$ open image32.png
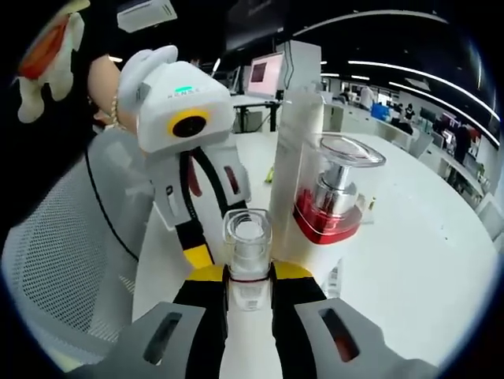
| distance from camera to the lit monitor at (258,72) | 746 mm. |
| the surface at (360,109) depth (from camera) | 2578 mm. |
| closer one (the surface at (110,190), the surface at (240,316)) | The surface at (240,316). |
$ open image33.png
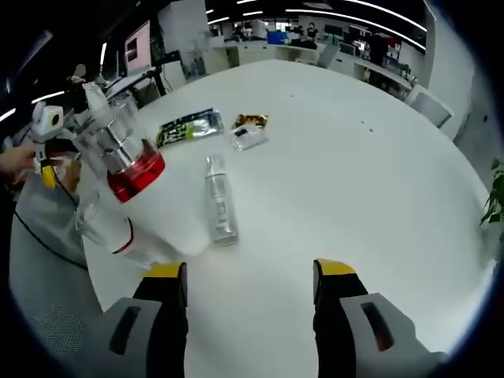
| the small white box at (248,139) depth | 287 mm. |
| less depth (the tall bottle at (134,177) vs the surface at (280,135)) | The tall bottle at (134,177). |
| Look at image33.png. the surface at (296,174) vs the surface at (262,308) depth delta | 97 mm. |
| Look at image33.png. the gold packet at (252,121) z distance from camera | 325 mm. |
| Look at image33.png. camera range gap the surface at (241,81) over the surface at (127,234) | 424 mm. |
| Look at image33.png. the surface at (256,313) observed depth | 133 mm. |
